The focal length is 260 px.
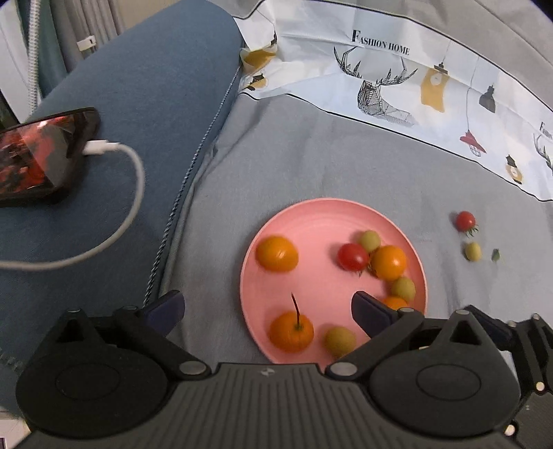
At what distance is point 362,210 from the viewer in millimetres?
280

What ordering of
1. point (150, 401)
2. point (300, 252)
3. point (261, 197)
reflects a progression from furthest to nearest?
1. point (261, 197)
2. point (300, 252)
3. point (150, 401)

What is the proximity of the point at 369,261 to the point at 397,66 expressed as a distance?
0.425m

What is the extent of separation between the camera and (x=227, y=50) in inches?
12.60

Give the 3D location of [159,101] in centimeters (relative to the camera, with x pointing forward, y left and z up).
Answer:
(20.4, 10.4, 12.3)

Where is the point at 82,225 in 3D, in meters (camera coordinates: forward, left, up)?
(0.130, 0.118, 0.004)

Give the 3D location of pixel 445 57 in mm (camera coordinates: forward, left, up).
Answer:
(353, -371, 368)

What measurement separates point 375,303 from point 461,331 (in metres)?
0.046

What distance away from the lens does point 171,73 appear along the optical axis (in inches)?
8.75

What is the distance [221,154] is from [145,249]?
168 mm

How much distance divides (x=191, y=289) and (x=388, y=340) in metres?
0.195

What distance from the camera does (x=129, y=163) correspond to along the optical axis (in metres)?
0.163

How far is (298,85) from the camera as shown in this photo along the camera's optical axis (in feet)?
1.344

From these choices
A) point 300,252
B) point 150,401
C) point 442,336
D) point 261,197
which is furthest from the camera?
point 261,197

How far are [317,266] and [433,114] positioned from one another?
42.9 centimetres

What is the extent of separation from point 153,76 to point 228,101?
0.179m

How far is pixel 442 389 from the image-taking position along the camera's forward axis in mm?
44

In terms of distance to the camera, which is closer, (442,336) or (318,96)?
(442,336)

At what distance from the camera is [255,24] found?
340mm

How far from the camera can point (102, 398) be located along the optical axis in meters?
0.041

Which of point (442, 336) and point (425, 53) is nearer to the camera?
point (442, 336)

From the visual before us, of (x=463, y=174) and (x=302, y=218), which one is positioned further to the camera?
(x=463, y=174)

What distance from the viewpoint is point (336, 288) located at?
256 millimetres
